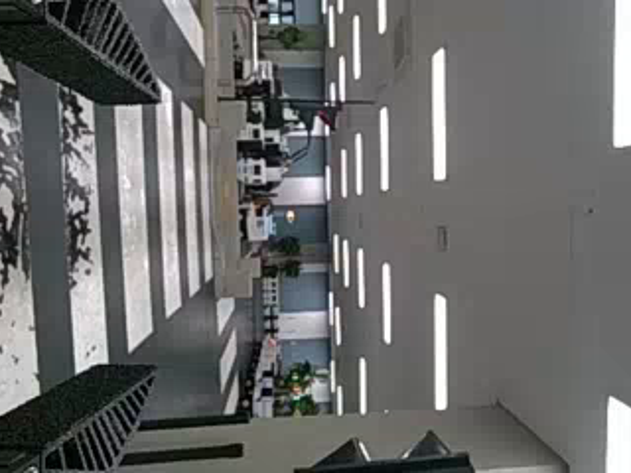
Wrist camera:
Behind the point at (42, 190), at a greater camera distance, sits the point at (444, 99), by 2.0 m.
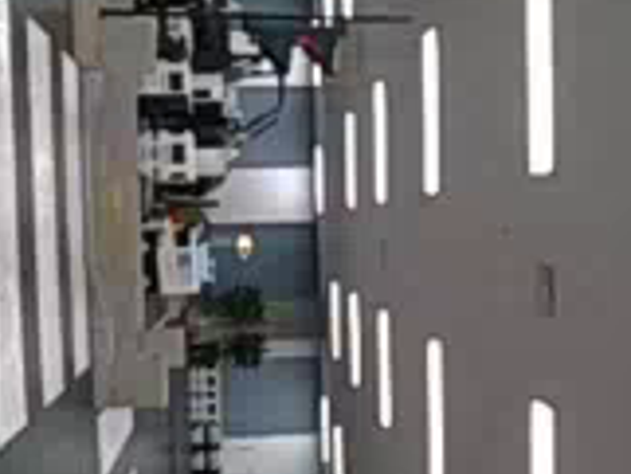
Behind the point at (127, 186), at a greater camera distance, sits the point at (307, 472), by 9.0 m.
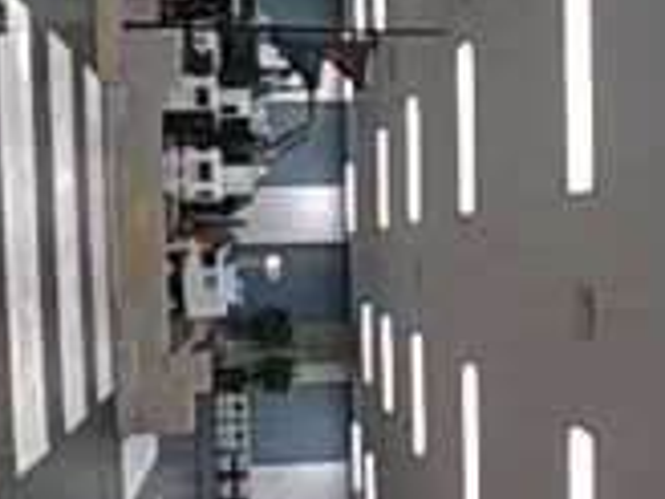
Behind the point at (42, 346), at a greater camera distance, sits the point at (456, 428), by 2.9 m.
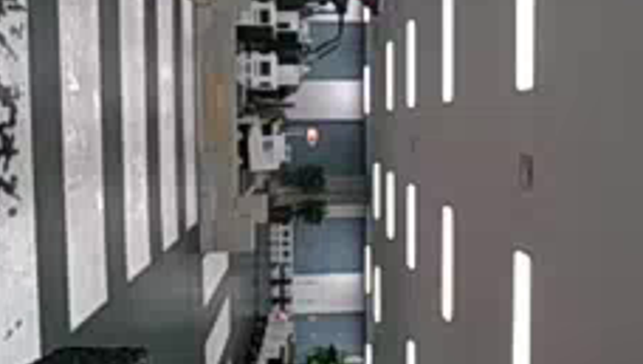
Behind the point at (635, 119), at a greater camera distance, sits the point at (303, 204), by 13.6 m.
